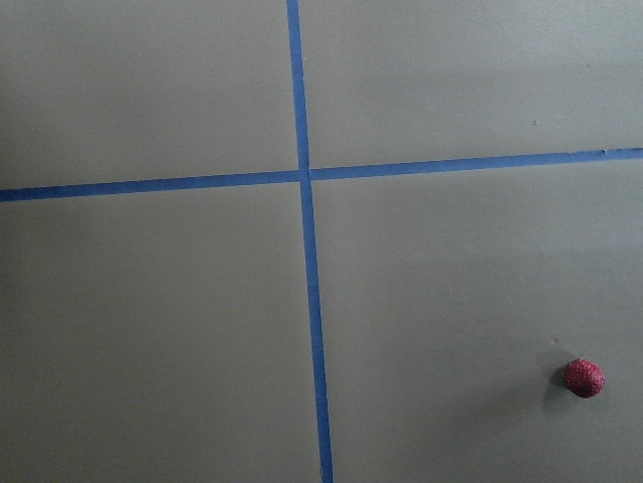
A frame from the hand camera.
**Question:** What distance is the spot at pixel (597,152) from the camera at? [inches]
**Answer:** 16.2 in

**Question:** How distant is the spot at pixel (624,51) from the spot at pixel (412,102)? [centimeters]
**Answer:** 19.7 cm

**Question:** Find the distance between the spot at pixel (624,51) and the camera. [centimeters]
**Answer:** 41.4 cm

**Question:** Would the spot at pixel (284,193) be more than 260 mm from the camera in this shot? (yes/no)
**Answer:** yes

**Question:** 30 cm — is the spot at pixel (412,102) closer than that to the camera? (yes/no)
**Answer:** no

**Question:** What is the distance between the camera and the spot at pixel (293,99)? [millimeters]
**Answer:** 402 mm

